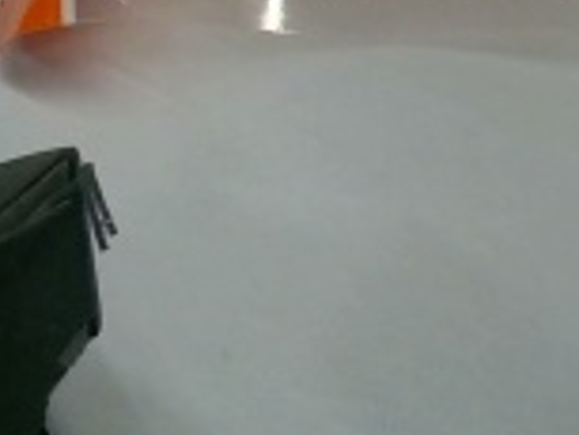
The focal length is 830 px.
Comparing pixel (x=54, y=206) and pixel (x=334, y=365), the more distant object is pixel (x=334, y=365).
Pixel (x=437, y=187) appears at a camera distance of fourteen centimetres.
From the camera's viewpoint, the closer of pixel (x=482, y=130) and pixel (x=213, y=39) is pixel (x=482, y=130).
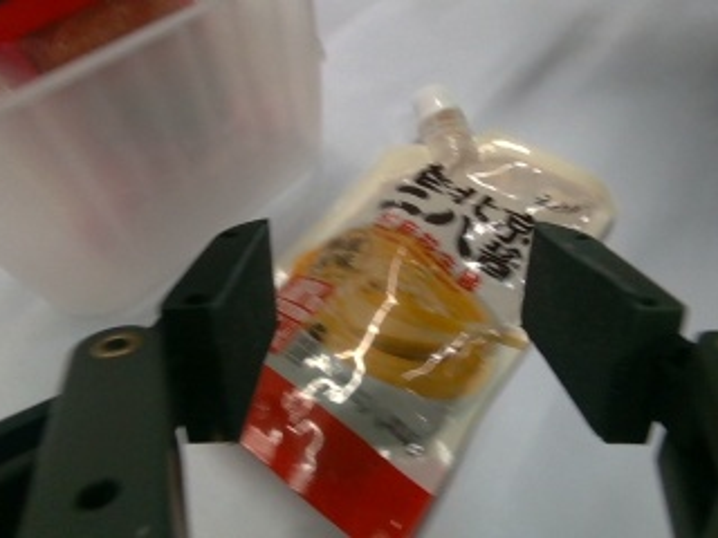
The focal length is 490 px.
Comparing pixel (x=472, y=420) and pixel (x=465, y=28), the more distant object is pixel (x=465, y=28).
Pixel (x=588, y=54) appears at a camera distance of twenty-seven centimetres.
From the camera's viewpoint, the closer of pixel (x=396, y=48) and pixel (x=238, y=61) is pixel (x=238, y=61).
